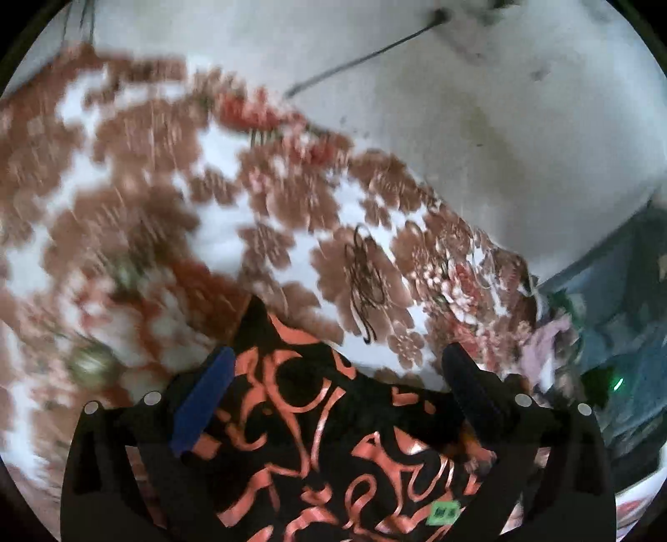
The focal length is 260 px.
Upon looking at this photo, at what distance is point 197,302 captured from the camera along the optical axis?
0.233 m

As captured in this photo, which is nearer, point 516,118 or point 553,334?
point 516,118

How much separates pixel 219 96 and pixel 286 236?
317 millimetres

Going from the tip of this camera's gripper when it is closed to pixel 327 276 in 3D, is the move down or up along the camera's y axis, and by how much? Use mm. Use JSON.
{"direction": "up", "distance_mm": 33}

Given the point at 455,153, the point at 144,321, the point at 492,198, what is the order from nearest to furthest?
the point at 144,321, the point at 455,153, the point at 492,198

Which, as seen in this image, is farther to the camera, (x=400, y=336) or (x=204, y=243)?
(x=400, y=336)

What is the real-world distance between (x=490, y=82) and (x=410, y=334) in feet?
1.939

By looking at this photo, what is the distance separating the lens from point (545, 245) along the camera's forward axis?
0.805 meters

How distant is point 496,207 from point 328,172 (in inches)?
22.31

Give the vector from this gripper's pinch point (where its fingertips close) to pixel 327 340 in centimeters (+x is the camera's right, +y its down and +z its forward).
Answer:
(-1.3, 4.8, 18.7)

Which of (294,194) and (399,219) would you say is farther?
(399,219)

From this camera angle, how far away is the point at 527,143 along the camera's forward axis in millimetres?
490

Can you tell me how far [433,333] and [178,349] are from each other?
447 mm

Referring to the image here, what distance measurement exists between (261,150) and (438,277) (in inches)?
18.47

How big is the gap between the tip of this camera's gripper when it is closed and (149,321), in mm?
187

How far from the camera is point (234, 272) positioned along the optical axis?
280mm

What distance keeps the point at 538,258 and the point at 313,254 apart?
104.0 cm

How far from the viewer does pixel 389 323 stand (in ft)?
1.345

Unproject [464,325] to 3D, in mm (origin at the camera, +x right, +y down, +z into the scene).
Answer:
(314, 126, 572)

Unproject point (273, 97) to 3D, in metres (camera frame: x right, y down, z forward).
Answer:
(-0.135, -0.373, 0.432)

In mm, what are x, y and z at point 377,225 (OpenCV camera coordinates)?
(80, -99, 499)

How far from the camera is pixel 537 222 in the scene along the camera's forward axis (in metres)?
0.716

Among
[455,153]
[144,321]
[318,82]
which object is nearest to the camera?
[144,321]

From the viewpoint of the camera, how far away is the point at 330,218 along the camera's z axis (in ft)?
1.442

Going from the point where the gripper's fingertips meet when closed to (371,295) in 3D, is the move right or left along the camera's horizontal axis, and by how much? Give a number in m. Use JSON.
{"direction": "right", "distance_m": 0.056}

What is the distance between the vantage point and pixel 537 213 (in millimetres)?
680

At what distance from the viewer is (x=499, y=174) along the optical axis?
590 mm
